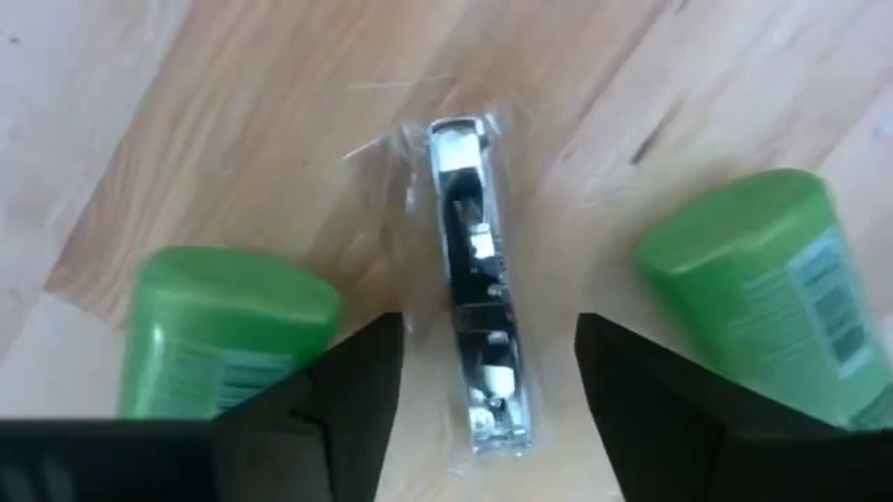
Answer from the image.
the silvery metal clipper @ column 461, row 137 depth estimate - 93 mm.
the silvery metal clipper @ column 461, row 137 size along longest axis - 76 mm.
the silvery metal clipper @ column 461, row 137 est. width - 12 mm.
